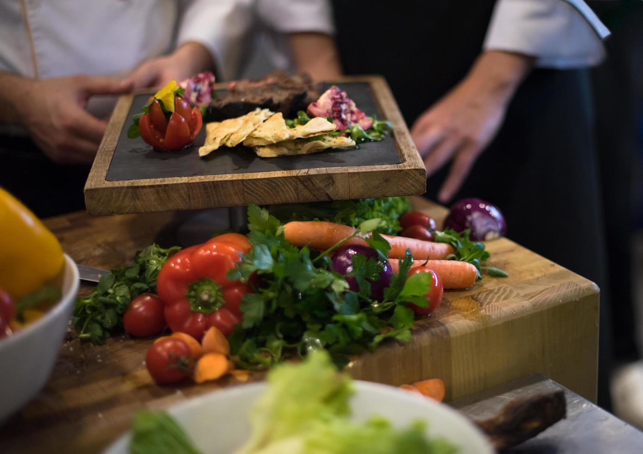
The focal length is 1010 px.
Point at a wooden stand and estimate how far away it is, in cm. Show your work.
Position in the image: (257, 181)
Opposite edges: (85, 189), (419, 160)
Size in the image = sqrt((419 - 85)^2 + (189 - 160)^2) = 335 px
Real size ≈ 30.8 cm
Distance = focal length * real size / size in the image = 1010 * 30.8 / 335 = 92.9 cm
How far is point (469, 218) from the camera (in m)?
1.07
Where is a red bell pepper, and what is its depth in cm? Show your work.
Position in the image: (204, 286)
Opposite edges: (182, 331), (228, 233)
Size in the image = sqrt((228 - 182)^2 + (331 - 233)^2) = 108 px
Real size ≈ 9.3 cm
Distance = focal length * real size / size in the image = 1010 * 9.3 / 108 = 87.0 cm
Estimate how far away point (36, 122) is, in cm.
119.9
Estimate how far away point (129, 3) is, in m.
1.29
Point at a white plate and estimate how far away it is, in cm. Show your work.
Position in the image: (369, 400)
Opposite edges: (105, 451), (462, 416)
Size in the image = sqrt((462 - 105)^2 + (451 - 416)^2) = 359 px
Real size ≈ 24.9 cm
Distance = focal length * real size / size in the image = 1010 * 24.9 / 359 = 70.1 cm
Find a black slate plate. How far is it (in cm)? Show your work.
Position in the image: (239, 157)
Opposite edges: (110, 162), (391, 141)
Size in the image = sqrt((391 - 110)^2 + (162 - 141)^2) = 282 px
Real size ≈ 27.2 cm
Distance = focal length * real size / size in the image = 1010 * 27.2 / 282 = 97.4 cm
